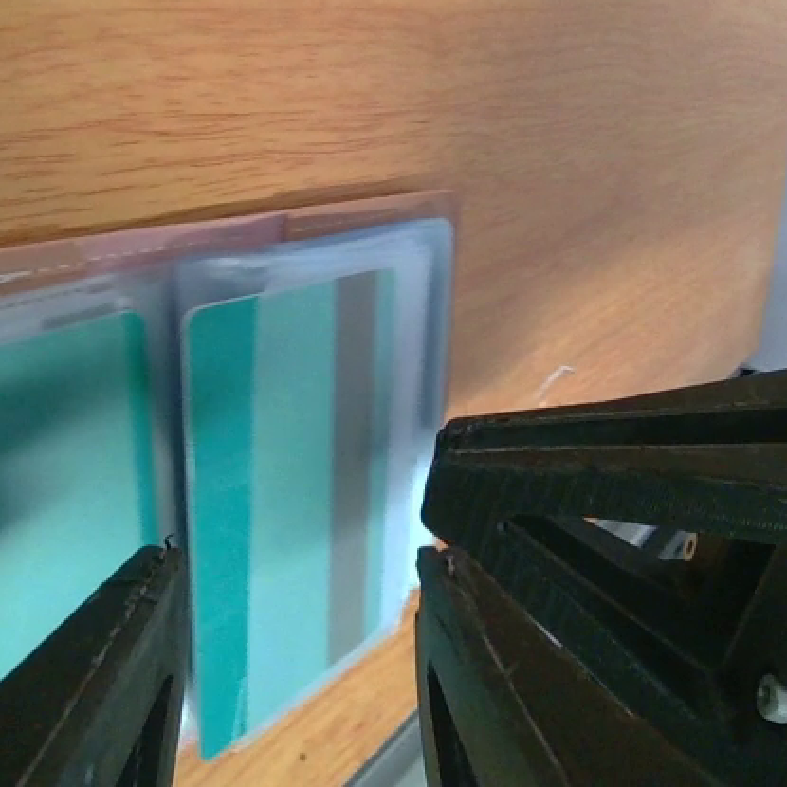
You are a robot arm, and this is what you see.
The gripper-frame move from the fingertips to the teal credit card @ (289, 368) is 0.3cm left, 0.5cm up and 4.9cm forward.
